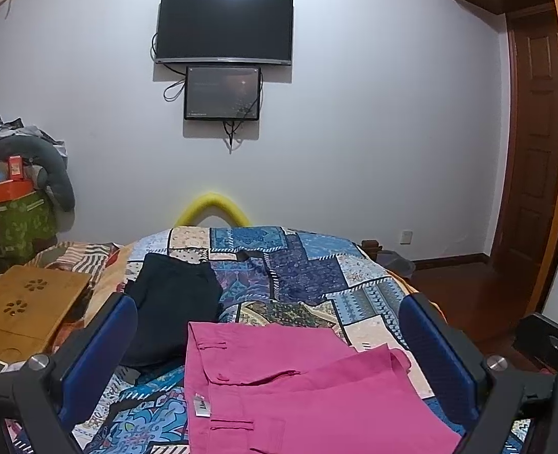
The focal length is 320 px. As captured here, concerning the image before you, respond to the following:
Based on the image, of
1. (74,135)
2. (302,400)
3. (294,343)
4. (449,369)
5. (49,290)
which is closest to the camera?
(449,369)

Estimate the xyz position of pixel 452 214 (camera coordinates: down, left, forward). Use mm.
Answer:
(-73, -1291, 2086)

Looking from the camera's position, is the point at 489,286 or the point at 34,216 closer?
the point at 34,216

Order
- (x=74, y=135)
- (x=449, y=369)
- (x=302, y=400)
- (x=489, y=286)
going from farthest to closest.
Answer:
(x=489, y=286), (x=74, y=135), (x=302, y=400), (x=449, y=369)

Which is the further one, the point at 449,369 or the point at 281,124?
the point at 281,124

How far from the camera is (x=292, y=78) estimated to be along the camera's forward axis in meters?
1.606

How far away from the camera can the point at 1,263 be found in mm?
1173

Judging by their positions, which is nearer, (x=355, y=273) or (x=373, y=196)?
(x=355, y=273)

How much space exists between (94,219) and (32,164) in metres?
0.519

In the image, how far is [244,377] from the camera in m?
0.426

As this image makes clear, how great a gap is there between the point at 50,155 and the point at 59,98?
37.1cm

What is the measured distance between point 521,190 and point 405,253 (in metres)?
1.065

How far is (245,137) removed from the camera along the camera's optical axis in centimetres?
167.2

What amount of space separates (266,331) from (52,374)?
539 millimetres

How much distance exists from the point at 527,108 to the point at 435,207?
3.563 ft

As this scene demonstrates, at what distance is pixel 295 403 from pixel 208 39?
1.628 m

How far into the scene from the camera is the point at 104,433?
33.1cm

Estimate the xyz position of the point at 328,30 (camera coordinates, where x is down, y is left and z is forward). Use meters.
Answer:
(-1.123, -0.295, 1.546)

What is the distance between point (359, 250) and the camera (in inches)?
41.04

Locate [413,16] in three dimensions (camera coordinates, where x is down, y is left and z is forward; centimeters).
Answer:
(-134.9, -89.9, 157.7)

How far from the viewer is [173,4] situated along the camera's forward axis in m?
1.297

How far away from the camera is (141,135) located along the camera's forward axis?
1.567 meters

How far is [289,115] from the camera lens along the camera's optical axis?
1.672 metres
